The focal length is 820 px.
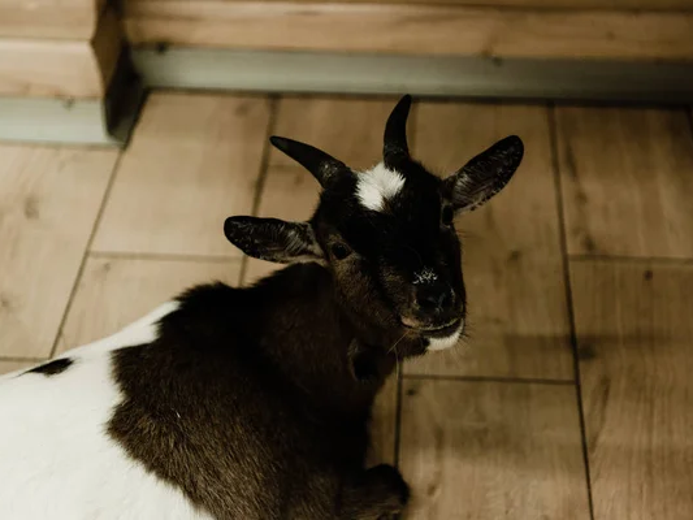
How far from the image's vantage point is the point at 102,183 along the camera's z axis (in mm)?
2160

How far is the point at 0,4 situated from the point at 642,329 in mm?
1762

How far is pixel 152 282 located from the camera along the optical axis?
1971mm

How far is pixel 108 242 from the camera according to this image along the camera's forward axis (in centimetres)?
205

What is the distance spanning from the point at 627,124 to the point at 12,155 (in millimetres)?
1677

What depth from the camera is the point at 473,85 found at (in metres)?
2.28

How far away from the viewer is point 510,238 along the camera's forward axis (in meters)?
2.01

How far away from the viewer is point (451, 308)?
1.25 m

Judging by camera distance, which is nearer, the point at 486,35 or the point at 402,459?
the point at 402,459

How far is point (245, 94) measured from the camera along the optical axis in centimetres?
235

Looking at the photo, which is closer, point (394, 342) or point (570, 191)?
point (394, 342)

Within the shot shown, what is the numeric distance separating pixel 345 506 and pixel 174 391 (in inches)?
16.0

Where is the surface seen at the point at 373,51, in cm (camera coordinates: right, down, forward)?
(8, -58, 226)

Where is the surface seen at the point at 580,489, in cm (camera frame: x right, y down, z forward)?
(47, 46, 163)

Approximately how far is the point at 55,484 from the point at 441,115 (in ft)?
4.75

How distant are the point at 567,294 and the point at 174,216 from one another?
99cm

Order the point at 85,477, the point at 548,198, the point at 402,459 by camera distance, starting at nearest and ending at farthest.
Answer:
the point at 85,477
the point at 402,459
the point at 548,198

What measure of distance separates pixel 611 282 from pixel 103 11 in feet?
4.82

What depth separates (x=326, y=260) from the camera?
1.39 meters

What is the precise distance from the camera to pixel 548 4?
2131mm

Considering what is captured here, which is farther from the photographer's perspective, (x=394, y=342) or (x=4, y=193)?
(x=4, y=193)

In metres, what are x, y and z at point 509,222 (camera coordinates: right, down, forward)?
(0.41, -0.09, 2.03)

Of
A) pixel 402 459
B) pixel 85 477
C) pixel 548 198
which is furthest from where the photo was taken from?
pixel 548 198
